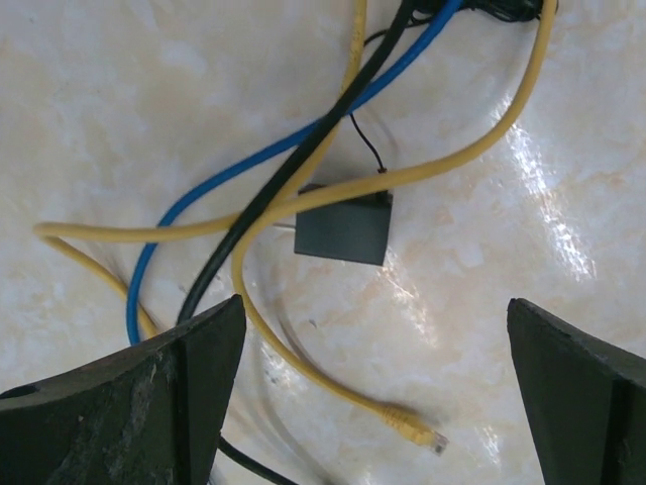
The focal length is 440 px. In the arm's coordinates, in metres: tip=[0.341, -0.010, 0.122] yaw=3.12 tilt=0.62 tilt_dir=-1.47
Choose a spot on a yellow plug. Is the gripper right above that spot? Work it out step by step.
Yellow plug: at (403, 419)
Where the gripper would land: (394, 235)
Offset right in the image ≈ 0.007 m
Offset up in the image ≈ -0.120 m
Image right, in the arm's axes = (cos(yaw), sin(yaw)) = (cos(3.12), sin(3.12)) = (-1.000, 0.022)
Image up, in the arm's axes = (-sin(yaw), cos(yaw)) = (-0.022, -1.000)
Move = offset right × image right + offset up × image up = 0.007 × (-1.000, 0.022) + (-0.120) × (-0.022, -1.000) = (-0.004, 0.120) m
Target = tip + move = (0.341, -0.010) + (-0.004, 0.120) = (0.337, 0.110) m
Length of the move = √((-0.004)² + 0.120²) = 0.120 m
Lined up (within 0.02 m)? 0.120 ≥ 0.02, so no
